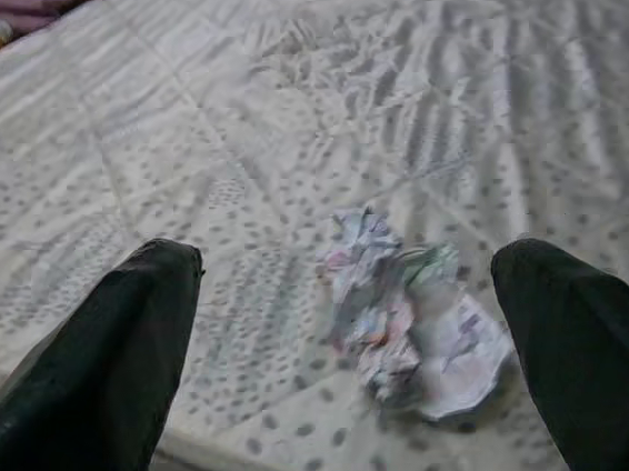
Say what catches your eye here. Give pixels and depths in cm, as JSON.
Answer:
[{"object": "mattress", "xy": [295, 110], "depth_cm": 40.7}]

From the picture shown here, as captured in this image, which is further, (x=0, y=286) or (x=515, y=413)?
(x=0, y=286)

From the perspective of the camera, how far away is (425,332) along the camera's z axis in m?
0.234

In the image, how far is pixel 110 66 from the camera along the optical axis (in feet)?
1.716

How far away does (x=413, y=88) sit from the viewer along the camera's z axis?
1.354ft

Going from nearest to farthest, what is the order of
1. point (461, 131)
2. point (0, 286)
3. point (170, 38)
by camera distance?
point (0, 286)
point (461, 131)
point (170, 38)

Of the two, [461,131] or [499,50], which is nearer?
[461,131]

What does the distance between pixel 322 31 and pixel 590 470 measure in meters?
0.534

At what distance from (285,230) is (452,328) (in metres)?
0.123

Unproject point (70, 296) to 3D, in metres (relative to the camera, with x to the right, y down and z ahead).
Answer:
(-0.151, 0.038, 0.280)

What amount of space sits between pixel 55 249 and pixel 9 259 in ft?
0.101

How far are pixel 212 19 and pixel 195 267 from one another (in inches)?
22.92

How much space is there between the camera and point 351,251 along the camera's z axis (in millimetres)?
235

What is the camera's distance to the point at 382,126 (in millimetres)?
374

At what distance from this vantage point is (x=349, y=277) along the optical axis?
241 millimetres

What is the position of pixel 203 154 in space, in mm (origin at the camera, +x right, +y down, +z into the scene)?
(-91, -66, 372)

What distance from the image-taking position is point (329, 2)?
0.591 metres

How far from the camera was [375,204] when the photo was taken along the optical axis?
307 millimetres
